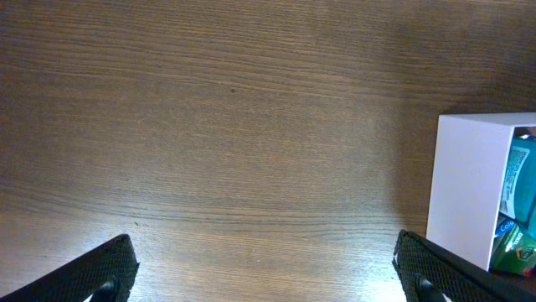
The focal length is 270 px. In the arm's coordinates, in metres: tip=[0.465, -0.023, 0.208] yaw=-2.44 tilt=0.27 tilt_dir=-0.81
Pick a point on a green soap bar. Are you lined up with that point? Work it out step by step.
Green soap bar: pixel (514, 254)
Spot straight below the gripper: (271, 145)
Error right in the image ≈ 0.271 m
Error up in the image ≈ -0.114 m
Image right, in the arm's axes = (cos(yaw), sin(yaw)) = (cos(-2.44), sin(-2.44)) = (-0.764, -0.645)
Image up, in the arm's axes = (-sin(yaw), cos(yaw)) = (0.645, -0.764)
Move = error right · image right + error up · image up = 0.271 · (-0.764, -0.645) + (-0.114) · (0.645, -0.764) = (-0.281, -0.088) m
Target = tip + move = (0.465, -0.023) + (-0.281, -0.088) = (0.184, -0.111) m
Length of the move = √((-0.281)² + (-0.088)²) = 0.294 m
Lined up (within 0.02 m)? 0.294 ≥ 0.02, so no
